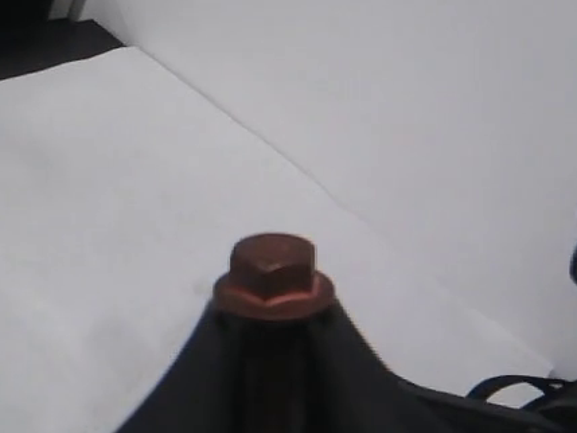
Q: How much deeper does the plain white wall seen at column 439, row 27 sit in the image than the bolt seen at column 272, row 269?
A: Looks like 53.0 centimetres.
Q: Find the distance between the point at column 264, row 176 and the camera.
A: 73.6 centimetres.
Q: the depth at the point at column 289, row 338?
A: Its depth is about 10.5 centimetres.
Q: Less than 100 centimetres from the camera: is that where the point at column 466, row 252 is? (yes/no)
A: Yes.
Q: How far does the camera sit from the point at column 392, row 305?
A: About 68.0 centimetres.
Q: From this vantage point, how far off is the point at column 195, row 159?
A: The camera is 69.2 centimetres from the point at column 195, row 159.
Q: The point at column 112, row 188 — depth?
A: 59.4 centimetres.
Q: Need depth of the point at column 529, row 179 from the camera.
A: Looks like 65.2 centimetres.
